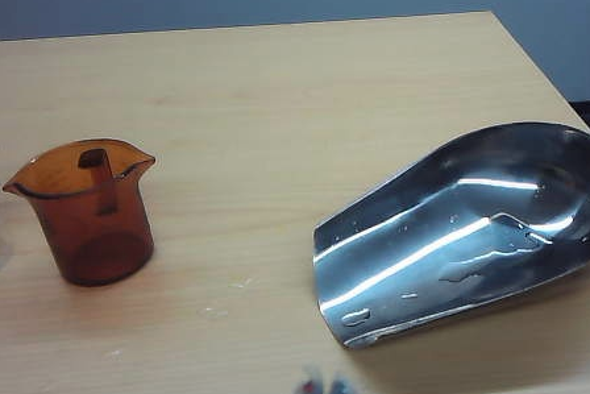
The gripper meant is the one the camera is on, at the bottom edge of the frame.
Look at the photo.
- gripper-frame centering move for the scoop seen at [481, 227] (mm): right 58, down 120
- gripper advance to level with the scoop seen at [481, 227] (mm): 197
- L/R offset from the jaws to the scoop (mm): right 58
